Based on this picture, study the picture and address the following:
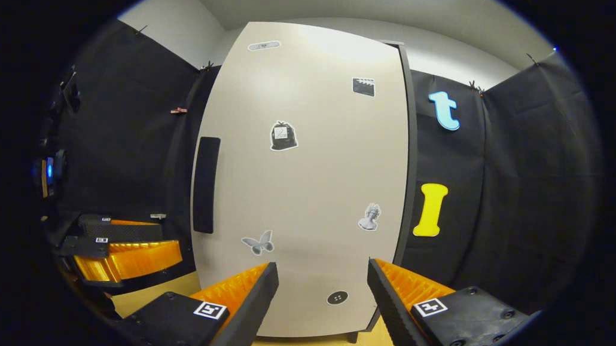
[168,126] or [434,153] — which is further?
[168,126]

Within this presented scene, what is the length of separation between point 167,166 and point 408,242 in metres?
1.504

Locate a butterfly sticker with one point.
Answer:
[258,244]

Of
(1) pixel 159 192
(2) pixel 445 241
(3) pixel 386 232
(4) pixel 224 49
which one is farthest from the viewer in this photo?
(4) pixel 224 49

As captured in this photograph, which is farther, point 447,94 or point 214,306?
point 447,94

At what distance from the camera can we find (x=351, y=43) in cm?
34.4

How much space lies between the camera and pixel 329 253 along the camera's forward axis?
1.061 ft

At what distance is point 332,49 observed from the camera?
0.343 meters

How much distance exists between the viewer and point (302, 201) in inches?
12.99

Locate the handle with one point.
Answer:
(206, 184)

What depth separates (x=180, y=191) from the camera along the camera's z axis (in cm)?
100.6

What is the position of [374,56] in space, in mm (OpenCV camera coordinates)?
(145, -300, 339)

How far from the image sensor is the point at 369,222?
0.319 meters

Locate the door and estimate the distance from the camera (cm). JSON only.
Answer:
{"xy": [305, 184], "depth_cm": 33.1}

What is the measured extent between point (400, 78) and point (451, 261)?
3.663 feet

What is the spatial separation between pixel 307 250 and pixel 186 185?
1.003 meters

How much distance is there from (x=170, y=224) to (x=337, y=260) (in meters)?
1.205

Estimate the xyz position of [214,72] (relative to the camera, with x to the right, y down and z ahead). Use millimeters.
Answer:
(-685, -824, 1086)

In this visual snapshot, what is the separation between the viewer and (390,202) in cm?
31.4

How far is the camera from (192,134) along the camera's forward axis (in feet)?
3.373
